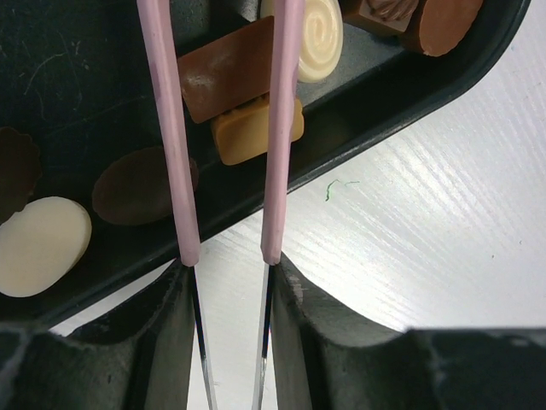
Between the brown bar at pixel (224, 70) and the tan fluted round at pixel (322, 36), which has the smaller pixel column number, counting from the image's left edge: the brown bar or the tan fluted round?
the brown bar
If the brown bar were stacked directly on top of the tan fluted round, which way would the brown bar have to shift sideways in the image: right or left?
right
